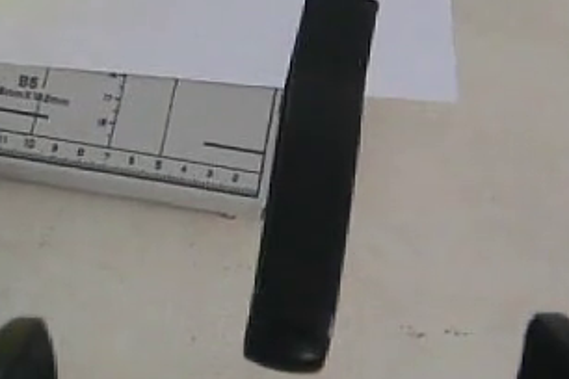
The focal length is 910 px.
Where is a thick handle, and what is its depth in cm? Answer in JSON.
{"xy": [309, 201], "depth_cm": 20.3}
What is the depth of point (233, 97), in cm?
36.5
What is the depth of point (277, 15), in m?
0.377
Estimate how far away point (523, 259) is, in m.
0.386
